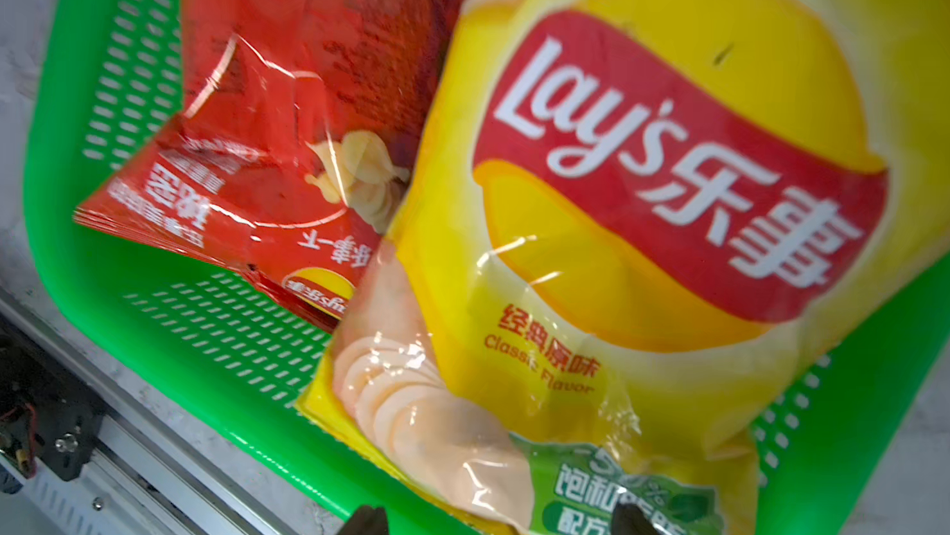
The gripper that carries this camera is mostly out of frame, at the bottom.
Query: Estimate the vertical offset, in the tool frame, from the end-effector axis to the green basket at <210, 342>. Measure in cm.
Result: Down 3.5 centimeters
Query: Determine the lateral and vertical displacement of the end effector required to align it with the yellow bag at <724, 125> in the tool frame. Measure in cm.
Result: Right 4.4 centimeters, then up 7.5 centimeters
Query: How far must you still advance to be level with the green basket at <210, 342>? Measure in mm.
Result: 116 millimeters
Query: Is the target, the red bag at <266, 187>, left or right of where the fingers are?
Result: Left
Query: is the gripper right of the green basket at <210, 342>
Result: Yes
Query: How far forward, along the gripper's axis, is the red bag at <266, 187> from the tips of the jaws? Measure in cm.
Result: 14.0 centimeters
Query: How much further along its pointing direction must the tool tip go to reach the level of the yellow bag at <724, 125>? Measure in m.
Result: 0.027 meters
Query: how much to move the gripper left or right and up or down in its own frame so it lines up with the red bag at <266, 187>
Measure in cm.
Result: Left 11.3 centimeters, then up 3.2 centimeters
